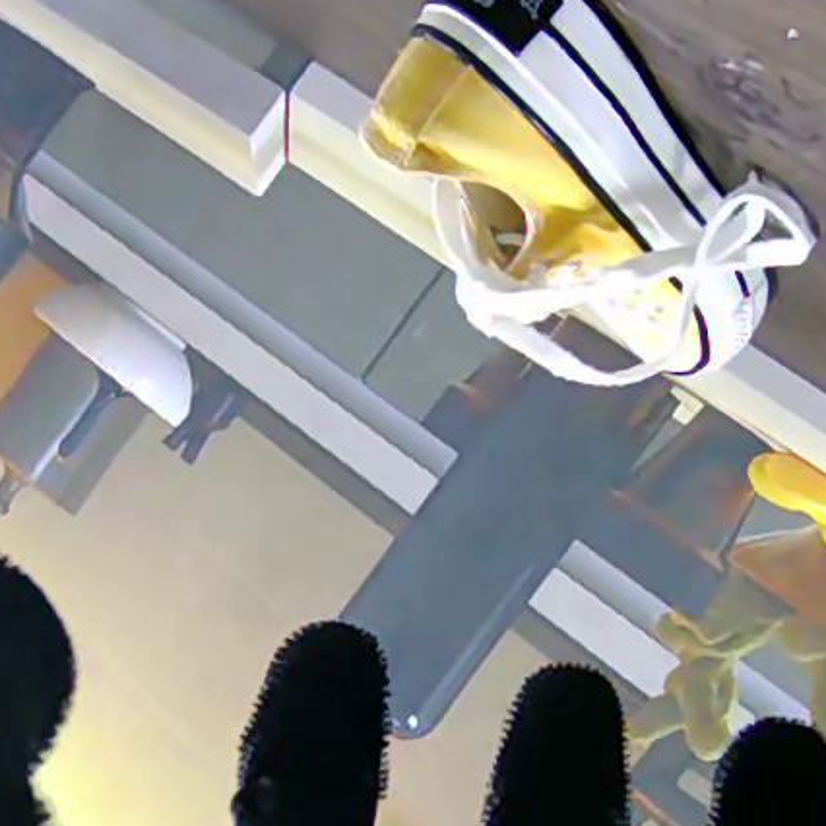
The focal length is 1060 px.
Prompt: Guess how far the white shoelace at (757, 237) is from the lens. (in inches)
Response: Somewhere near 14.4 inches.

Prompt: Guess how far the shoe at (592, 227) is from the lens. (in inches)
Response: Somewhere near 13.7 inches.

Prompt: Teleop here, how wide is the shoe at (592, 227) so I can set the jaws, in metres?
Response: I'd estimate 0.090 metres.

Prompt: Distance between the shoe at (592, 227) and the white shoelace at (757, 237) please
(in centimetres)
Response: The distance is about 6.2 centimetres.

